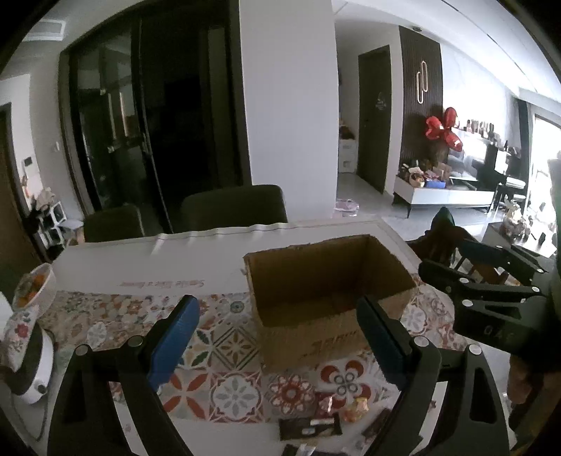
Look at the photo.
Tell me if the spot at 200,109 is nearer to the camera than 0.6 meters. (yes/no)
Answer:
No.
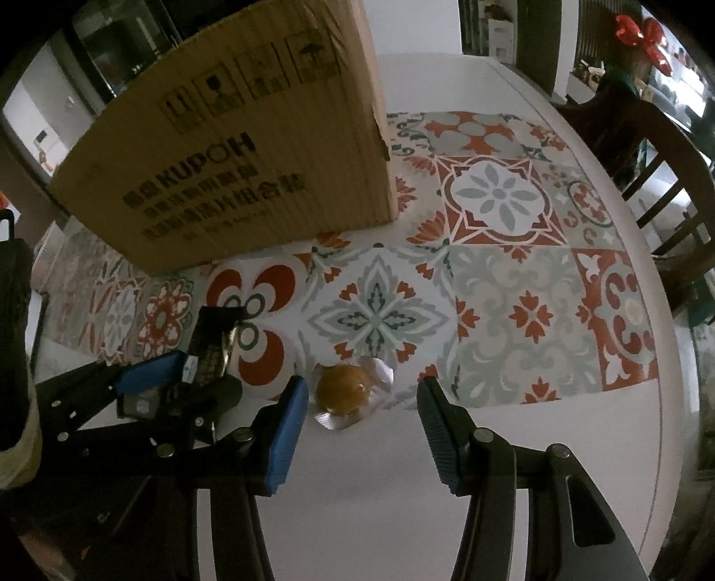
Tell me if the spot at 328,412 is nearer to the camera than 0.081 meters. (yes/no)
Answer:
No.
